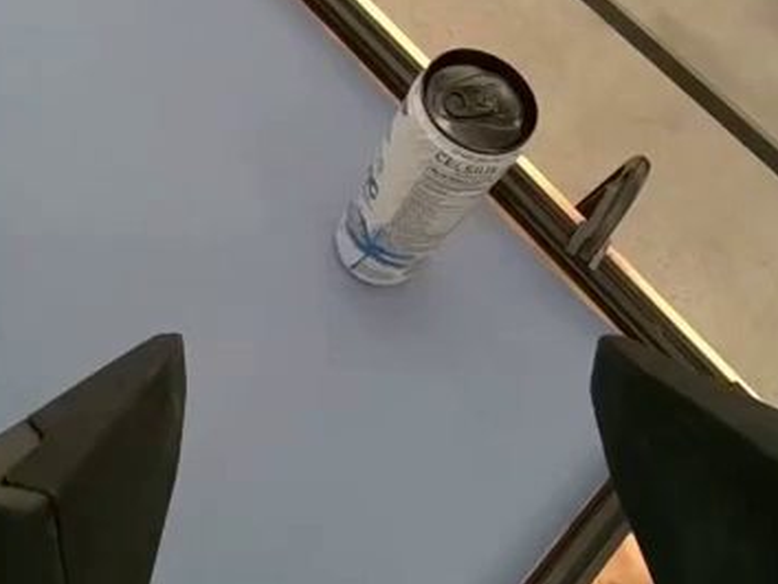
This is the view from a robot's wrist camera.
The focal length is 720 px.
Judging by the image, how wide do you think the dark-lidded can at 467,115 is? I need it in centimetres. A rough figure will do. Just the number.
5
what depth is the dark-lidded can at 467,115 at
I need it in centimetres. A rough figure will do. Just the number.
30
